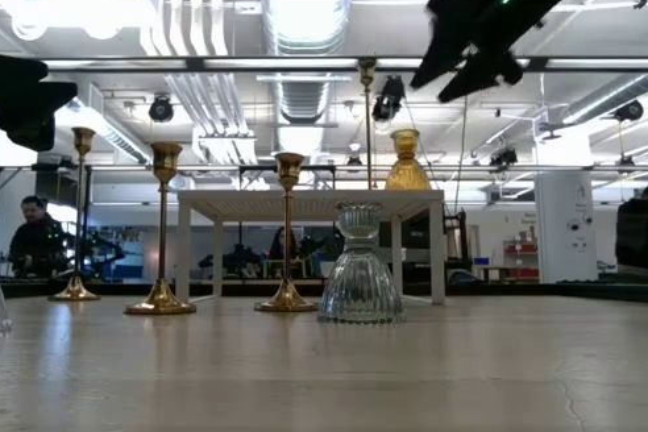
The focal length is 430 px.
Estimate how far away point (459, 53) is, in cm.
47.6
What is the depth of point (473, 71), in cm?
56.4
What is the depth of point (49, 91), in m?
0.40
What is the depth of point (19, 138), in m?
0.43
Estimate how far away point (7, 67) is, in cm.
34.4
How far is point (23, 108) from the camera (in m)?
0.40
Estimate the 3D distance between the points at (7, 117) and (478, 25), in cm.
48.6
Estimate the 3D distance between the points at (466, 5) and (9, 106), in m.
0.51
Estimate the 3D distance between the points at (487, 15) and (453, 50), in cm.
6.6
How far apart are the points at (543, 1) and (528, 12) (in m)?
0.02
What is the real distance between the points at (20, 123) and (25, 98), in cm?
2.4
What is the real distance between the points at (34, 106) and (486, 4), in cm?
49.3
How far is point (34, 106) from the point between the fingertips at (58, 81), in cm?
4.8
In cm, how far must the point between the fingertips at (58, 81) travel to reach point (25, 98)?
5.7
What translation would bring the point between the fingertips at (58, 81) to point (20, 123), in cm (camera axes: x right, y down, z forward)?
-5.2, 2.9, 3.1
